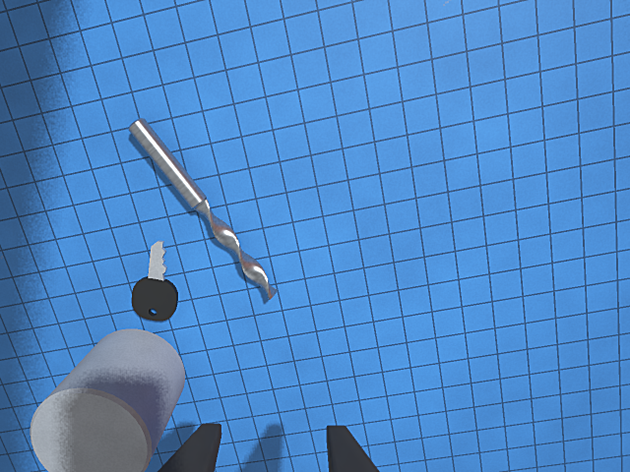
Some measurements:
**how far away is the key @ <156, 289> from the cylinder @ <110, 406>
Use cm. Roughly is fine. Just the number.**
6

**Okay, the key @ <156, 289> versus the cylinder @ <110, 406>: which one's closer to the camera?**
cylinder

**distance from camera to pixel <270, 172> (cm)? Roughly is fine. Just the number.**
19

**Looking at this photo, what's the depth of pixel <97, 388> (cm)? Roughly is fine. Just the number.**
16

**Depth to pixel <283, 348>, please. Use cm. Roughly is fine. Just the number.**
21

